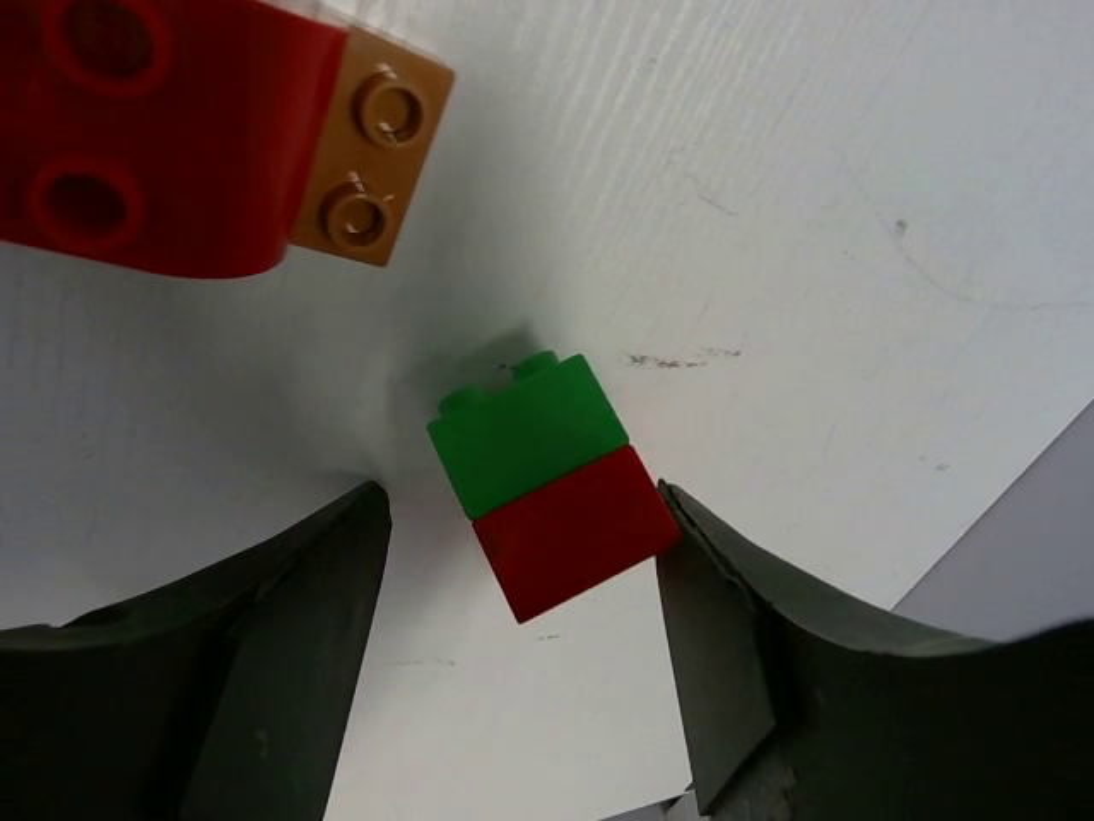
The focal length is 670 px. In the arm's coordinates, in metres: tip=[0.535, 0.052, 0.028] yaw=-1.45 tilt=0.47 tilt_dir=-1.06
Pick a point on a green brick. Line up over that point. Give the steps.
Green brick: at (503, 443)
Spot straight below the gripper: (497, 457)
Error right in the picture ≈ -0.007 m
Error up in the picture ≈ 0.028 m
Picture right, in the arm's axes = (cos(yaw), sin(yaw)) = (cos(-1.45), sin(-1.45)) = (0.121, -0.993)
Picture up, in the arm's axes = (-sin(yaw), cos(yaw)) = (0.993, 0.121)
Move = error right × picture right + error up × picture up = -0.007 × (0.121, -0.993) + 0.028 × (0.993, 0.121) = (0.027, 0.010) m
Goal = tip + move = (0.535, 0.052) + (0.027, 0.010) = (0.562, 0.062) m
Length of the move = √(0.027² + 0.010²) = 0.029 m
Already lined up (within 0.02 m)? 0.029 ≥ 0.02, so no
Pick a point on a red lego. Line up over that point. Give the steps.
Red lego: at (594, 522)
Spot straight below the gripper: (497, 457)
Error right in the picture ≈ 0.003 m
Error up in the picture ≈ 0.019 m (as if seen from straight overhead; perspective puts the point's pixel below the landing spot)
Picture right, in the arm's axes = (cos(yaw), sin(yaw)) = (cos(-1.45), sin(-1.45)) = (0.121, -0.993)
Picture up, in the arm's axes = (-sin(yaw), cos(yaw)) = (0.993, 0.121)
Move = error right × picture right + error up × picture up = 0.003 × (0.121, -0.993) + 0.019 × (0.993, 0.121) = (0.019, -0.001) m
Goal = tip + move = (0.535, 0.052) + (0.019, -0.001) = (0.554, 0.051) m
Length of the move = √(0.019² + (-0.001)²) = 0.019 m
Already lined up (within 0.02 m)? 0.019 < 0.02, so yes
